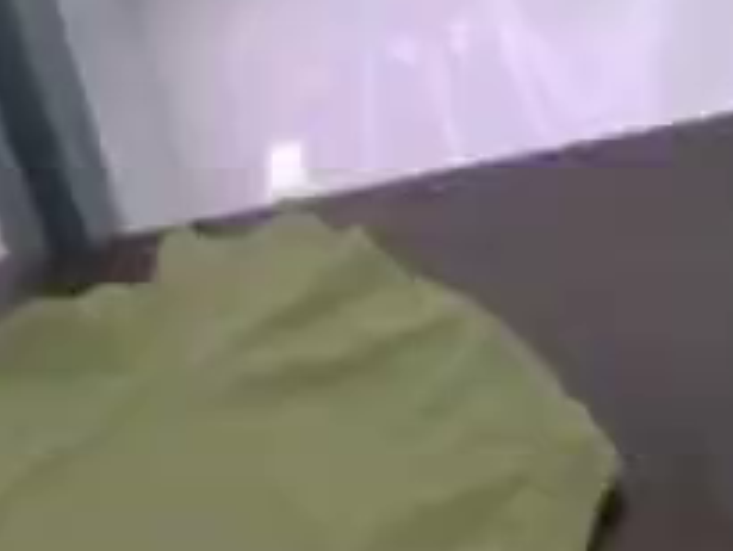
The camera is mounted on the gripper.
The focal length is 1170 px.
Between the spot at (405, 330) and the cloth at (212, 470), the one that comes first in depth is the cloth at (212, 470).
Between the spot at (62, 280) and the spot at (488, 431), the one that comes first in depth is the spot at (488, 431).
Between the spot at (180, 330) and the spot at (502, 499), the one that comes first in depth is the spot at (502, 499).
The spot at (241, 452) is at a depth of 46 cm.
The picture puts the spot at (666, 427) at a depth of 44 cm.
